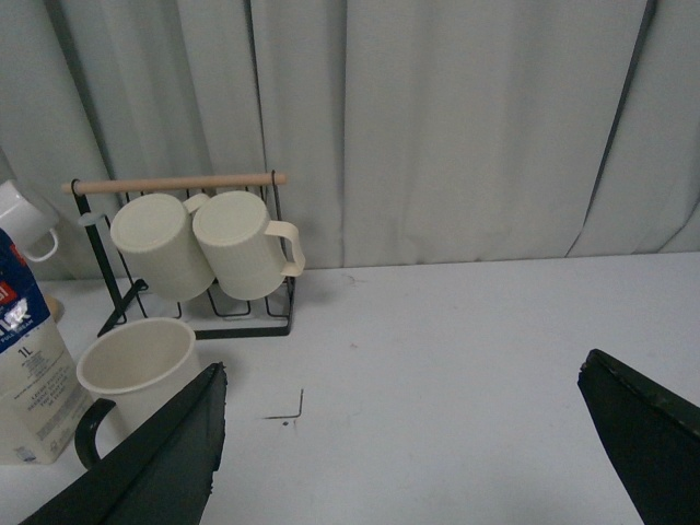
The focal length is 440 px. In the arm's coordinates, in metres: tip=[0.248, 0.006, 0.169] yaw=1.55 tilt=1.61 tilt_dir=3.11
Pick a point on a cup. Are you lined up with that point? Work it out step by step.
Cup: pixel (137, 366)
Where the gripper would land if lowered vertically: below the picture
Offset right in the picture ~ -0.217 m
Offset up in the picture ~ 0.242 m
Picture right, in the arm's axes = (cos(yaw), sin(yaw)) = (cos(1.55), sin(1.55)) = (0.021, 1.000)
Picture up, in the arm's axes = (-sin(yaw), cos(yaw)) = (-1.000, 0.021)
Move = offset right * picture right + offset up * picture up = -0.217 * (0.021, 1.000) + 0.242 * (-1.000, 0.021) = (-0.247, -0.212) m
Target = tip + move = (0.248, 0.006) + (-0.247, -0.212) = (0.001, -0.206) m
Distance to move = sqrt((-0.247)**2 + (-0.212)**2) = 0.326 m
Lined up (within 0.02 m)? 0.326 >= 0.02, so no
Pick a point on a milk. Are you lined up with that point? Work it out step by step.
Milk: pixel (24, 366)
Where the gripper would land if lowered vertically: below the picture
Offset right in the picture ~ -0.270 m
Offset up in the picture ~ 0.186 m
Picture right, in the arm's axes = (cos(yaw), sin(yaw)) = (cos(1.55), sin(1.55)) = (0.021, 1.000)
Picture up, in the arm's axes = (-sin(yaw), cos(yaw)) = (-1.000, 0.021)
Move = offset right * picture right + offset up * picture up = -0.270 * (0.021, 1.000) + 0.186 * (-1.000, 0.021) = (-0.192, -0.266) m
Target = tip + move = (0.248, 0.006) + (-0.192, -0.266) = (0.056, -0.260) m
Distance to move = sqrt((-0.192)**2 + (-0.266)**2) = 0.328 m
Lined up (within 0.02 m)? 0.328 >= 0.02, so no
